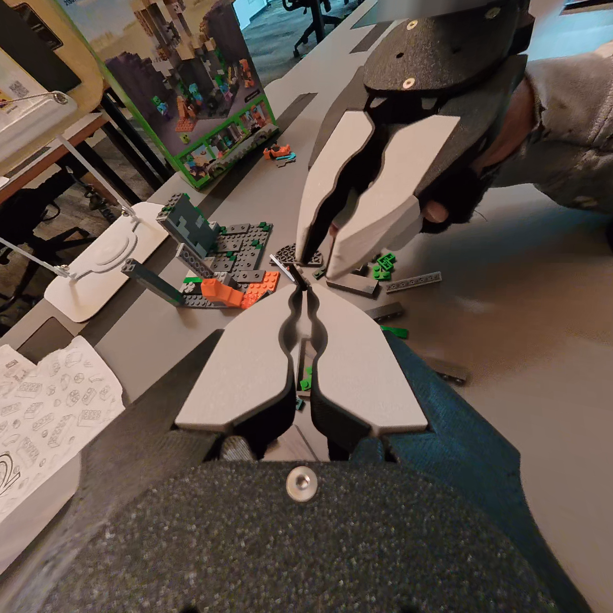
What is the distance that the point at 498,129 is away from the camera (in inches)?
4.56

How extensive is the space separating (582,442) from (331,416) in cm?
18.0

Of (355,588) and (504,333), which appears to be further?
(504,333)

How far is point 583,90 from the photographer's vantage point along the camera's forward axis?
14.7 centimetres

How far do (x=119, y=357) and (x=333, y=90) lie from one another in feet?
1.933

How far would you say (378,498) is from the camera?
0.155ft

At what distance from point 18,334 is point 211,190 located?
1.186ft

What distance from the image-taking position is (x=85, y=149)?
1217mm

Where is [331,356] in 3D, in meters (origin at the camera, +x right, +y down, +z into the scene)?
(0.008, 0.016, 0.084)

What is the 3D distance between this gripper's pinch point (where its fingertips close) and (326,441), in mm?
119

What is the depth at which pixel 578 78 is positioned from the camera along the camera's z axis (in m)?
0.147

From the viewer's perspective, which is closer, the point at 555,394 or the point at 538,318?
the point at 555,394

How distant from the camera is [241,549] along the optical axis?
1.62 inches

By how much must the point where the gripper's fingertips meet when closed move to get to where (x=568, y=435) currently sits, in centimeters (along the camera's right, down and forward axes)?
(15.6, 8.6, 0.9)

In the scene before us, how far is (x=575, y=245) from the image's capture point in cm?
20.8

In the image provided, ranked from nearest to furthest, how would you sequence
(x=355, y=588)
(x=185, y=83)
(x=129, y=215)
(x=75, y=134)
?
(x=355, y=588)
(x=185, y=83)
(x=129, y=215)
(x=75, y=134)

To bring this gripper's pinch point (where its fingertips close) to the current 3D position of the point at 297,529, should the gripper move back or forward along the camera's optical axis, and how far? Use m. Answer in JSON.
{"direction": "back", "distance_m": 0.100}

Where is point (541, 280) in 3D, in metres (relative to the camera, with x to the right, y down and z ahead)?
(0.185, -0.020, 0.202)

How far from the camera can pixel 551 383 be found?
168 mm

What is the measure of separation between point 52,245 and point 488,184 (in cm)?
245.5

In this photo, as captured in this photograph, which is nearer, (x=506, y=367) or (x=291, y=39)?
(x=506, y=367)

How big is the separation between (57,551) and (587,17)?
74.4 cm

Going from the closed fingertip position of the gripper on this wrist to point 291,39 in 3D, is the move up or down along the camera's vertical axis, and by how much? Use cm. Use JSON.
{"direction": "up", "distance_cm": 342.7}

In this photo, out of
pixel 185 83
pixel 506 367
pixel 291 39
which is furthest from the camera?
pixel 291 39

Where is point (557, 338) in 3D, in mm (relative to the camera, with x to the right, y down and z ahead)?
(175, 22, 179)

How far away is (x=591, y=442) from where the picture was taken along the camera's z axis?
0.148 m

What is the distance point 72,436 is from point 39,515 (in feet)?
0.208
